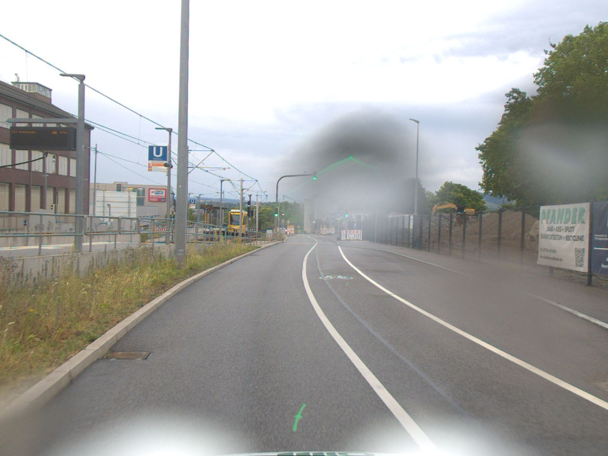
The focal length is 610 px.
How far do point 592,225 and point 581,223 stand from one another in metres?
0.51

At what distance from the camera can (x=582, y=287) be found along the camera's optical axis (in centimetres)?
1483

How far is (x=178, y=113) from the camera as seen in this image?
61.0ft

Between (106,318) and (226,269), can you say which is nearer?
(106,318)

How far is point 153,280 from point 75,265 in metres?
2.04

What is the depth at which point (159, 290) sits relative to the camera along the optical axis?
13.2 meters

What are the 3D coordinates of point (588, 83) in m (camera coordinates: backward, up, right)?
(-59.44, 13.24, 27.37)

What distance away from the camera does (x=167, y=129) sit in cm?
2255

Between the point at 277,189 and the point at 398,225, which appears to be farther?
the point at 277,189

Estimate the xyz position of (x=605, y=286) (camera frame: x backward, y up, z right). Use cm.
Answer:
(-1507, -136, 733)

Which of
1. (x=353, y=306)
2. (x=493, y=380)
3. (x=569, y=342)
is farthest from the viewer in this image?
(x=353, y=306)

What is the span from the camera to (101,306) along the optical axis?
965 centimetres

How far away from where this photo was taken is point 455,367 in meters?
6.73

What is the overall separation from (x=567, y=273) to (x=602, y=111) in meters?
47.1

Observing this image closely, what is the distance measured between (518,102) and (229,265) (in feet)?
215

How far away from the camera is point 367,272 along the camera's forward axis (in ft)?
64.9

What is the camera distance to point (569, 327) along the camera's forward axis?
9.22 m

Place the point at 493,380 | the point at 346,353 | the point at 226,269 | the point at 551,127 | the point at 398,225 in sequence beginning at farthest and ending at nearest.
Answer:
the point at 551,127
the point at 398,225
the point at 226,269
the point at 346,353
the point at 493,380

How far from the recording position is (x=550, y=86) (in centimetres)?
6414

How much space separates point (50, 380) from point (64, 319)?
10.3 ft

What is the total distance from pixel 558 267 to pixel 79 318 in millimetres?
14075

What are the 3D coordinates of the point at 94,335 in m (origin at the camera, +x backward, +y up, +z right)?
(-7.75, -1.30, -2.66)

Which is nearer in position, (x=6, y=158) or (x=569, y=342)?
(x=569, y=342)
